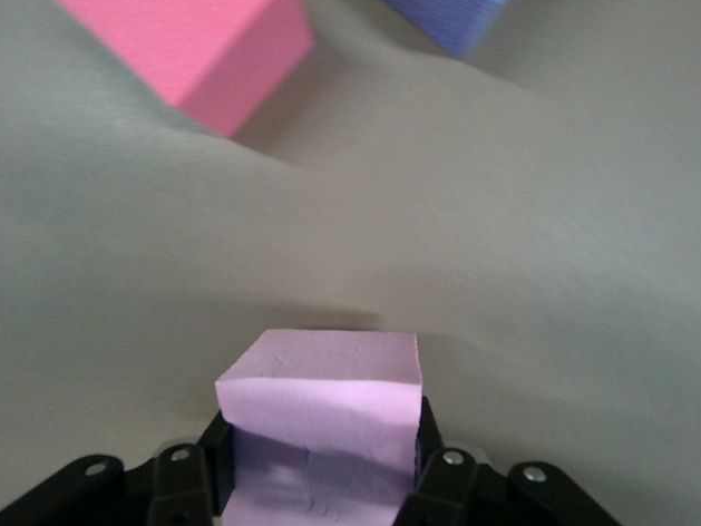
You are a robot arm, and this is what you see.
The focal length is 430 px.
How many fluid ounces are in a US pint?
16 US fluid ounces

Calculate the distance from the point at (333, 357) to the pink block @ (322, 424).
2.5 centimetres.

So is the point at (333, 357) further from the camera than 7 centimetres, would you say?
Yes.

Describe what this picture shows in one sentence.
A black gripper holds a pale pink block above a plain greyish surface, with a bright pink block and part of a blue block near the top edge.

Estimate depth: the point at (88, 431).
22.3 centimetres.

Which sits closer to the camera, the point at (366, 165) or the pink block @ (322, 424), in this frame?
The pink block @ (322, 424).

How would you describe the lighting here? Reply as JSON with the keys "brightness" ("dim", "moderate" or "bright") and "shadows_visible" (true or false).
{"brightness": "moderate", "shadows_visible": true}

